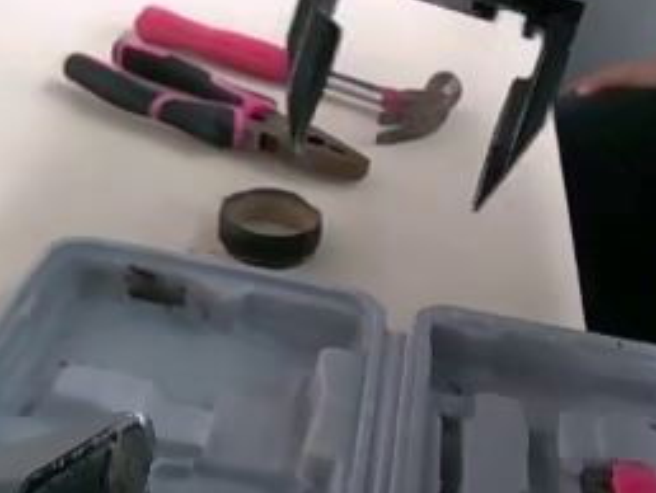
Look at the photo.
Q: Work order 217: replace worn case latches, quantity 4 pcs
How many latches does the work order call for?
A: The work order calls for 4 pcs.
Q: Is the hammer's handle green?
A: No, it's pink.
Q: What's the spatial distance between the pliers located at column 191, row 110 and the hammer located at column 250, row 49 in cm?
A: 8 cm
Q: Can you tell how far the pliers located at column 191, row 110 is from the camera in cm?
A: 46 cm
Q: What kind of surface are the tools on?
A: A white tabletop.
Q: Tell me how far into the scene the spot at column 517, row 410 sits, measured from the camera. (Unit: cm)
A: 30 cm
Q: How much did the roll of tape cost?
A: Can't tell from the photo.
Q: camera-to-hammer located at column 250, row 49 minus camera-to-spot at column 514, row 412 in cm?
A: 22 cm
